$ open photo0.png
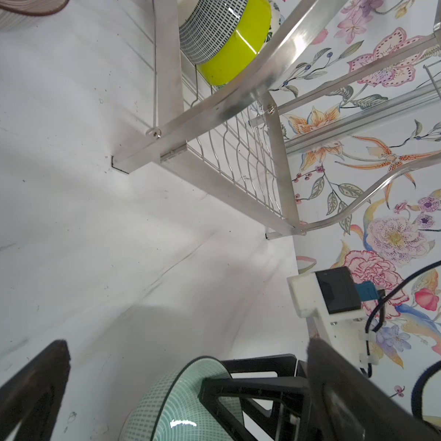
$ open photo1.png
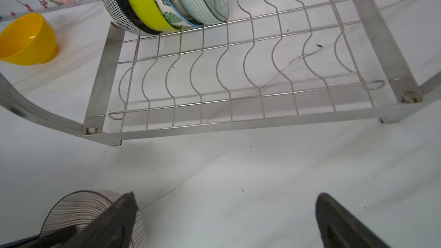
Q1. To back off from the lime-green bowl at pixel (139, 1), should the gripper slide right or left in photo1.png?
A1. right

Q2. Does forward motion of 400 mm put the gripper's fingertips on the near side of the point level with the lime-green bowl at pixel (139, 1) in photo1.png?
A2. No

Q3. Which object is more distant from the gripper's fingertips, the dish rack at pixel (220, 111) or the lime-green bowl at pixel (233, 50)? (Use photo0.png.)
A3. lime-green bowl

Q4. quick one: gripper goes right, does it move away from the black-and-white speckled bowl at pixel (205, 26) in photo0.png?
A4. No

